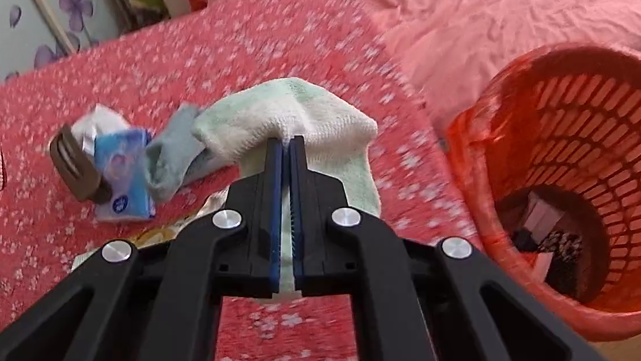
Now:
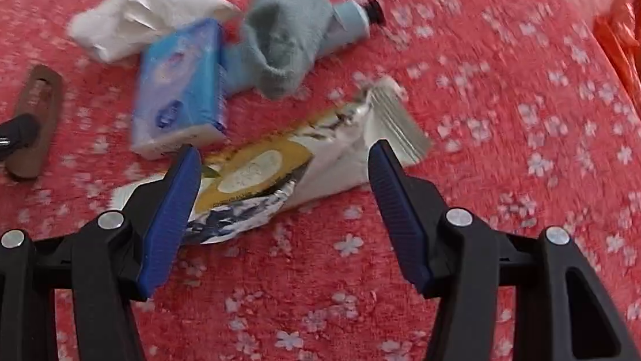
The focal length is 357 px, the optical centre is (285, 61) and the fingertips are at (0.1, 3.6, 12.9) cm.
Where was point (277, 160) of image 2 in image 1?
[161, 237]
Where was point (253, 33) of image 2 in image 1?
[147, 161]
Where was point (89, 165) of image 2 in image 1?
[63, 242]
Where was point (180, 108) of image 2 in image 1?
[127, 201]
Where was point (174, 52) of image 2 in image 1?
[117, 153]
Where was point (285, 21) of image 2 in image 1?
[166, 154]
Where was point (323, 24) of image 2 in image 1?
[193, 156]
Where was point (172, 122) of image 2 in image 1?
[122, 209]
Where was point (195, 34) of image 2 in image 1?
[131, 142]
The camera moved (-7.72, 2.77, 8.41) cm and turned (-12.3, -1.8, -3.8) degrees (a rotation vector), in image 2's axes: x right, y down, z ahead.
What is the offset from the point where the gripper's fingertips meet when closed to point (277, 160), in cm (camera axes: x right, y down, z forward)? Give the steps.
Same point in image 1: (161, 237)
Lens distortion: too large to triangulate
Estimated depth ≈ 13.4 cm
Right of the camera = (x - centre x) · depth / focal length = (277 - 285) · 13.4 / 357 = -0.3 cm
Down from the camera = (y - centre y) · depth / focal length = (160 - 61) · 13.4 / 357 = 3.7 cm
From the fingertips = (right, down, depth) - fingertips = (-0.3, 3.7, 13.4) - (0.1, 3.6, 12.9) = (-0.4, 0.1, 0.5) cm
Between the fingers? yes
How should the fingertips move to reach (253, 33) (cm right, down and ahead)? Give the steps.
Same point in image 1: (147, 161)
Lens distortion: too large to triangulate
Estimated depth ≈ 15.1 cm
Right of the camera = (x - centre x) · depth / focal length = (253 - 285) · 15.1 / 357 = -1.4 cm
Down from the camera = (y - centre y) · depth / focal length = (33 - 61) · 15.1 / 357 = -1.2 cm
From the fingertips = (right, down, depth) - fingertips = (-1.4, -1.2, 15.1) - (0.1, 3.6, 12.9) = (-1.5, -4.8, 2.2) cm
Between the fingers? no
